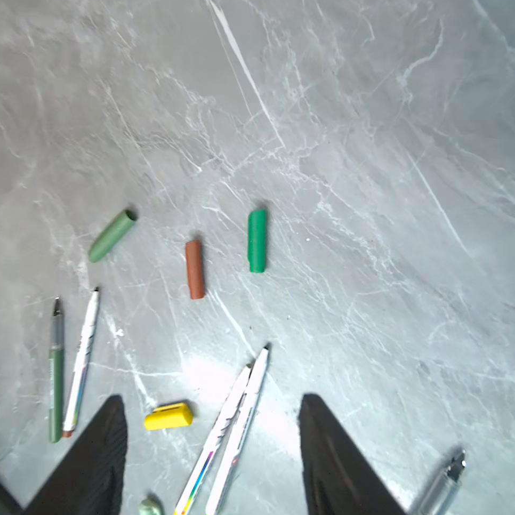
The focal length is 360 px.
To reach the yellow cap near (169, 416), the green-capped pen near (55, 314) would have to move horizontally in the image, toward the right.
As viewed by the camera, the gripper fingers sit, relative to the green pen cap near (115, 230), on the right.
Vertical direction in the photo, the yellow cap near (169, 416) to the green pen cap near (115, 230): up.
